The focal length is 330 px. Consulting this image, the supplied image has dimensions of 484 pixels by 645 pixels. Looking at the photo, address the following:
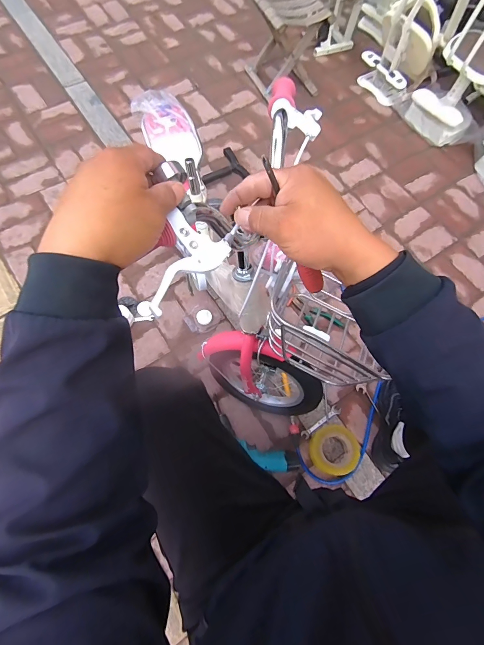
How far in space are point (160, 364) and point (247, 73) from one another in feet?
4.708

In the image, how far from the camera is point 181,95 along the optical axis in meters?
1.486

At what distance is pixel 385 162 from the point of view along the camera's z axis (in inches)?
53.83

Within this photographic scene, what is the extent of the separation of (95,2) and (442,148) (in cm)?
191.0

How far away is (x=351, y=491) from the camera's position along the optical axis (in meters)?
0.901

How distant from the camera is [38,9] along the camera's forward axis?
1681mm

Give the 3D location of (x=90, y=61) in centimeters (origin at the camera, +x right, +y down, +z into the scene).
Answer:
(-70.9, -122.2, 154.4)

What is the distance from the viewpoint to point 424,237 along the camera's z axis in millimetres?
1202

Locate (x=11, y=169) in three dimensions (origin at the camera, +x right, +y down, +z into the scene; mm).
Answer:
(-899, -597, 1282)

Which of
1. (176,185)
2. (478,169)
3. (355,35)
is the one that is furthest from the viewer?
(355,35)

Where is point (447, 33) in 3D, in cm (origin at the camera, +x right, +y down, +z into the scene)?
(81.9, -115.2, 131.1)

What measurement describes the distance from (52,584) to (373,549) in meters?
0.268

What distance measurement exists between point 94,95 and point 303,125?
1.384m

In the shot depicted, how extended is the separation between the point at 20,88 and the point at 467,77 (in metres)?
1.840

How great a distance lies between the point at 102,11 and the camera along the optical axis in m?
1.713

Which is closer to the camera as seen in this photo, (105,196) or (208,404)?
(105,196)

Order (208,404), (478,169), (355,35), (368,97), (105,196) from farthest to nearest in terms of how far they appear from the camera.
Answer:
(355,35) > (368,97) > (478,169) > (208,404) > (105,196)

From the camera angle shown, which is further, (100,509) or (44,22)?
(44,22)

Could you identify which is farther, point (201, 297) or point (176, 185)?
point (201, 297)

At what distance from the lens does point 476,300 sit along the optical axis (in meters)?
1.133

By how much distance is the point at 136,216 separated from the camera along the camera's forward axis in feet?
0.842

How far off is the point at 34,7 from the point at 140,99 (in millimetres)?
1521

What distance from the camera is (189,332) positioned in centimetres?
103.7
